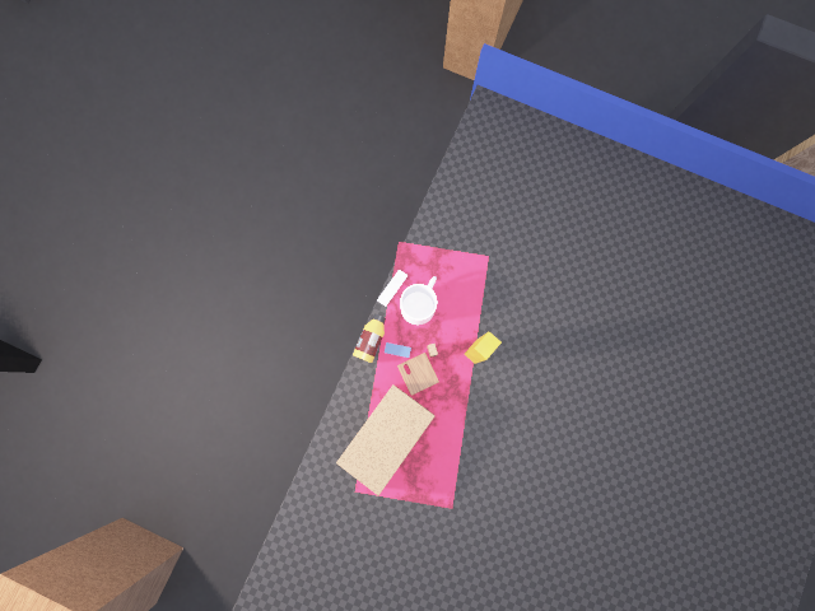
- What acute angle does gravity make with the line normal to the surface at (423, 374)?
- 0 degrees
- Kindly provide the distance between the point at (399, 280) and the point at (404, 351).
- 174mm
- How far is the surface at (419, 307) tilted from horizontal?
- 0 degrees
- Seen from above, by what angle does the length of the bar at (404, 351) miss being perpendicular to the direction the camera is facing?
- 12 degrees
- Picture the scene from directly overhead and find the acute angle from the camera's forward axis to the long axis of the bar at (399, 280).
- 34 degrees
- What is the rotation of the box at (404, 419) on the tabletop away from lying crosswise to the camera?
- 54 degrees
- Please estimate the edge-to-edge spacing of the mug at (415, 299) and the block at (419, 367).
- 69mm
